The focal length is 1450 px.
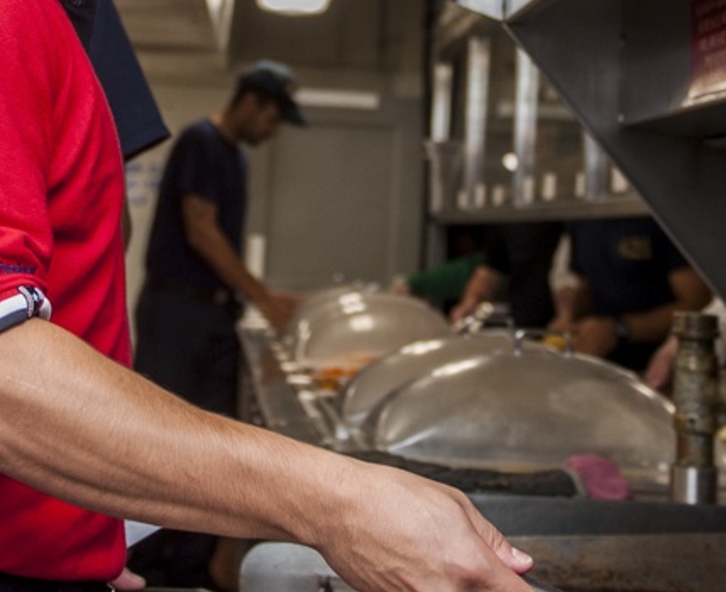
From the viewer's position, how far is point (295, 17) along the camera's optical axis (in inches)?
406

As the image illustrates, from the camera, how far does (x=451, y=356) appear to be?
300 cm

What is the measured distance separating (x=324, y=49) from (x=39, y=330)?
935cm

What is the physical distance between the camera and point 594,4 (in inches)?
80.3

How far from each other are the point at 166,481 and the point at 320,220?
9003 millimetres

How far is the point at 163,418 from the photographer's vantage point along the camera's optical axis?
108cm

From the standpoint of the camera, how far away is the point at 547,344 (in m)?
3.27

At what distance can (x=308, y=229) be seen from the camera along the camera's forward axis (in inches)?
396

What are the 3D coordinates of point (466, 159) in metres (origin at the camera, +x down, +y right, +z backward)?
(-0.75, 0.57, -7.92)

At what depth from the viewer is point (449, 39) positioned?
26.5 ft

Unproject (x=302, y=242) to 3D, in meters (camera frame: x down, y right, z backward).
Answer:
(-0.37, -0.41, -10.04)

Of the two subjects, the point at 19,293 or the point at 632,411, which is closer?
the point at 19,293

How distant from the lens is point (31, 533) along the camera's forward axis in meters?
1.27

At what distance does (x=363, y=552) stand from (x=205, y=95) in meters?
9.32

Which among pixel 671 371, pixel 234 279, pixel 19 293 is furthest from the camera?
pixel 234 279

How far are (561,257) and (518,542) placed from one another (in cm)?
488

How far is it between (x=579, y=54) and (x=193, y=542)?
347 cm

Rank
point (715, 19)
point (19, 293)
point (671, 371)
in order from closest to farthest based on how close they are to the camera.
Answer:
point (19, 293) < point (715, 19) < point (671, 371)

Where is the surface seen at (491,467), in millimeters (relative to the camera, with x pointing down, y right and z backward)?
(280, 212, -2398)

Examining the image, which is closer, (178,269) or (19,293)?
(19,293)

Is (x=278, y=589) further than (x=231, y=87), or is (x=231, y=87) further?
(x=231, y=87)

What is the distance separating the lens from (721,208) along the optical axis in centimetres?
206

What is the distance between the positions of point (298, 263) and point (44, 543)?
8766 mm
